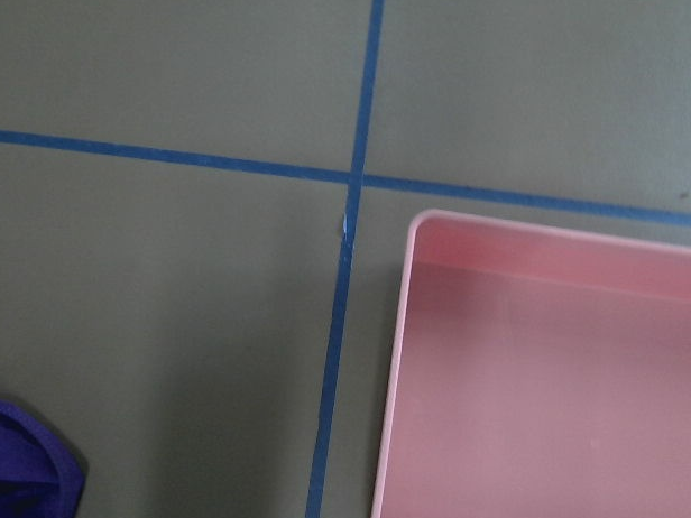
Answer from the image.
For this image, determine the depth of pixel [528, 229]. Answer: 11.7 inches
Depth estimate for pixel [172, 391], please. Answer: 15.1 inches
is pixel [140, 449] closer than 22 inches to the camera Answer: yes
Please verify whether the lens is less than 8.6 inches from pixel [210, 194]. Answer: no
